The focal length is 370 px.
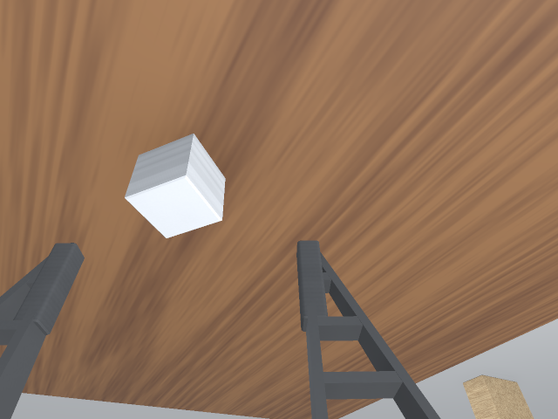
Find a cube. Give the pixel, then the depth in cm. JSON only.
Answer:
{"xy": [177, 187], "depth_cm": 15.8}

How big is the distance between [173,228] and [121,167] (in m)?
0.044

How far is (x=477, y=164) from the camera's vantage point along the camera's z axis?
0.199 meters

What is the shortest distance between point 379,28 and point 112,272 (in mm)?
219

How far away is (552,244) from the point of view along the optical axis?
256 millimetres

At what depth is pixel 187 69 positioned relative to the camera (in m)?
0.153

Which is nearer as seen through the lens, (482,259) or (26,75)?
(26,75)

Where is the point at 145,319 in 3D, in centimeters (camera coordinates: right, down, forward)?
(-10.9, 9.0, 30.4)

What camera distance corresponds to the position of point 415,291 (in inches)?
11.48

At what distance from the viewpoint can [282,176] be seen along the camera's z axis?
198 mm

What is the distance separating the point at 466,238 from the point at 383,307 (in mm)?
96

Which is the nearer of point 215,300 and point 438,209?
point 438,209

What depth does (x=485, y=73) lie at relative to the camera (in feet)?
0.529

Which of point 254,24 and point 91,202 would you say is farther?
point 91,202

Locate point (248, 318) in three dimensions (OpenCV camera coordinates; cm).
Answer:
(-2.6, 9.0, 31.0)

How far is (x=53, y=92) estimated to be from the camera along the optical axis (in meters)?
0.158

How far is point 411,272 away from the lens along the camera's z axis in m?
0.272

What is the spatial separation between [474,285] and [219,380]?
11.02 inches
